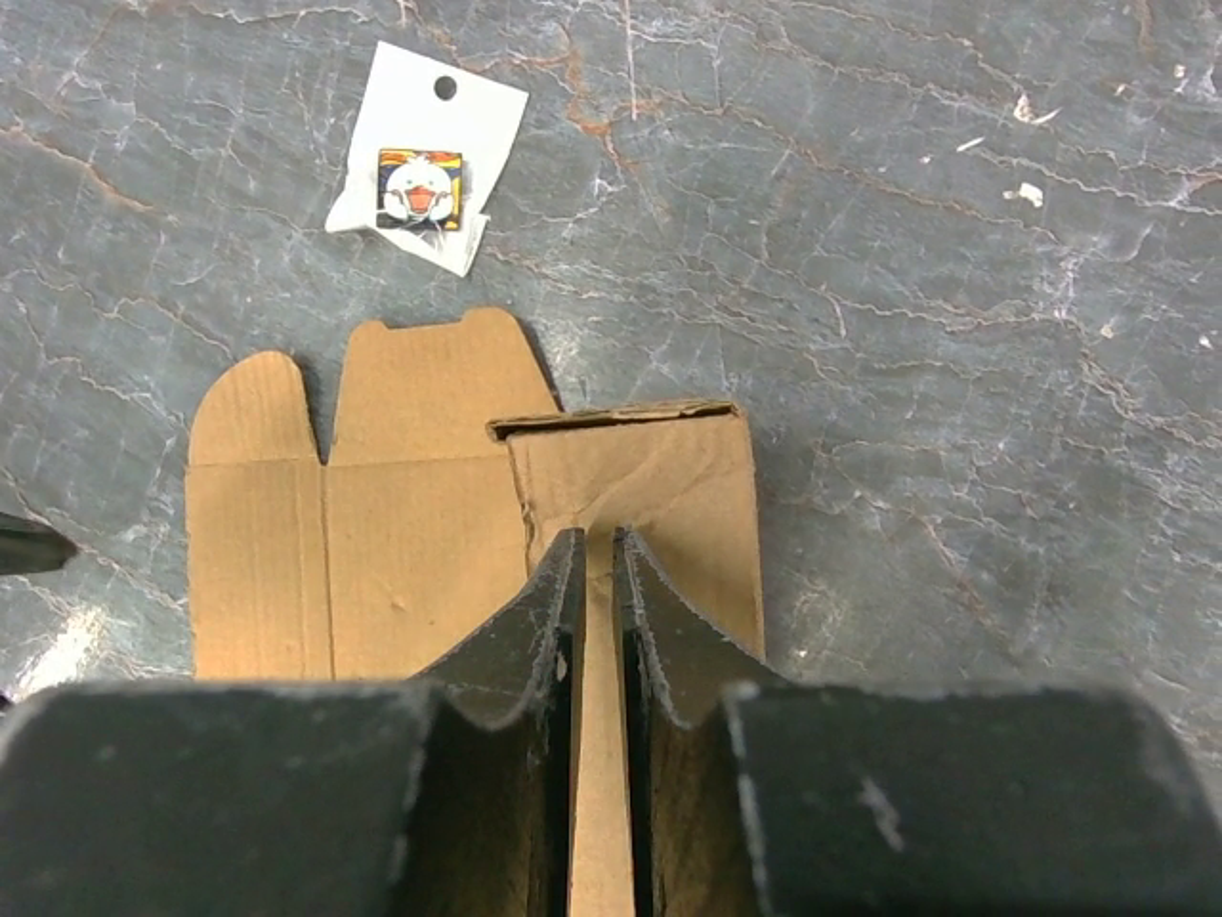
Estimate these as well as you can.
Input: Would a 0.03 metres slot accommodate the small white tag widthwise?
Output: Nope.
